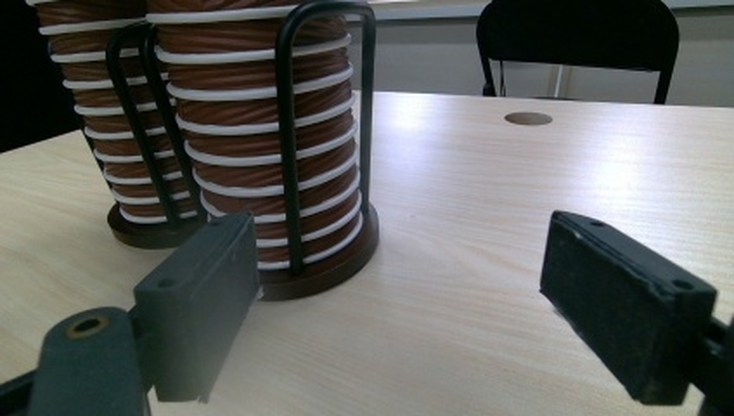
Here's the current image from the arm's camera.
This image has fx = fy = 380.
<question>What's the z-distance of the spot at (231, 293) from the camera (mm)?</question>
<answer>I'd estimate 84 millimeters.</answer>
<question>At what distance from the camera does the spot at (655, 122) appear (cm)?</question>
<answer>Depth: 38.0 centimeters.</answer>
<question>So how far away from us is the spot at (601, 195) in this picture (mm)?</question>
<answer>Roughly 263 millimeters from the viewpoint.</answer>
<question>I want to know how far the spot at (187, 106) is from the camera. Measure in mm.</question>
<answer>About 163 millimeters.</answer>
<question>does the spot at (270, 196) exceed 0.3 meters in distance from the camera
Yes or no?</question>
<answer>no</answer>
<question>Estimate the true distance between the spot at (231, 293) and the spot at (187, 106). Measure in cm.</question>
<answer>They're about 11.2 centimeters apart.</answer>
